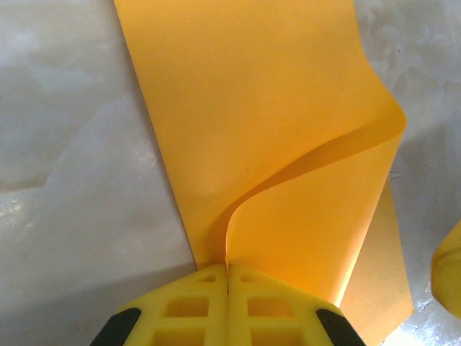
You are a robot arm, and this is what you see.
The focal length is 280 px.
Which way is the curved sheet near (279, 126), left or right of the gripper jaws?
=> right
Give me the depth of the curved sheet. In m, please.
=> 0.102
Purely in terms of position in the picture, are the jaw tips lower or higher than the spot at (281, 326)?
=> higher
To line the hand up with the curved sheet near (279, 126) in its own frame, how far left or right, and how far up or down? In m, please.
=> right: 0.018, then up: 0.043
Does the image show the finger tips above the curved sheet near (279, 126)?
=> no
